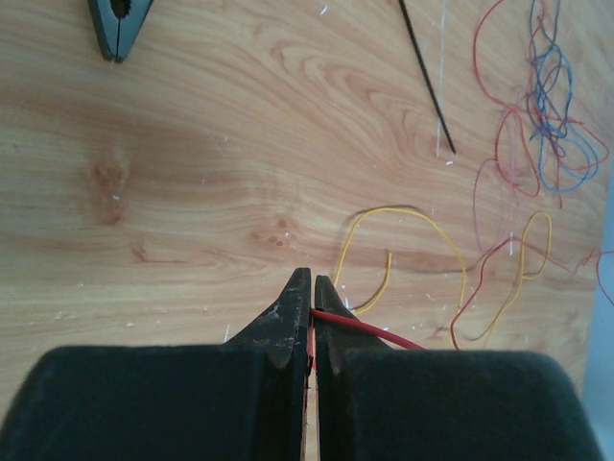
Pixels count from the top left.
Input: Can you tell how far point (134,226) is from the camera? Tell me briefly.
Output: 16.5 centimeters from the camera.
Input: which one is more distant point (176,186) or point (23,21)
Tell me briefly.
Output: Probably point (176,186).
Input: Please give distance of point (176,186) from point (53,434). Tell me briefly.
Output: Close to 15.7 centimeters.
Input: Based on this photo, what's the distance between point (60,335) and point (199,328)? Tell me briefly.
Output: Approximately 5.9 centimeters.
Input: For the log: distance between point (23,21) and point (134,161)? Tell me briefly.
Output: Close to 6.0 centimeters.
